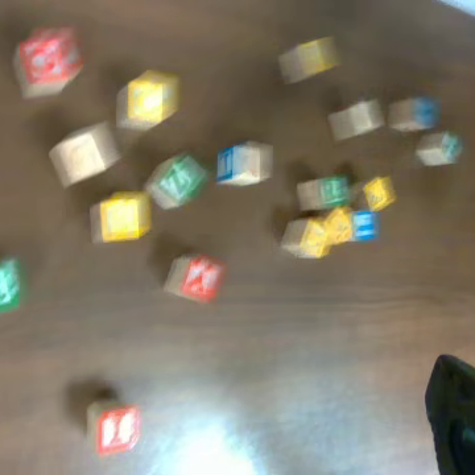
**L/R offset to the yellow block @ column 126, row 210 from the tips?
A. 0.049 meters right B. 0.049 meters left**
B. 0.049 meters left

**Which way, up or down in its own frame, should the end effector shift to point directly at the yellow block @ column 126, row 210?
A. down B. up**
A. down

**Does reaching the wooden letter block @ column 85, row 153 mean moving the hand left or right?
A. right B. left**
B. left

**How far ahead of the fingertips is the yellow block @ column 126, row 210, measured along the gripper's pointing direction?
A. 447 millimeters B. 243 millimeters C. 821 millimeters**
B. 243 millimeters

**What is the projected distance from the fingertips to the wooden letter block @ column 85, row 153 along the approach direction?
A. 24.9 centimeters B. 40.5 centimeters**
A. 24.9 centimeters

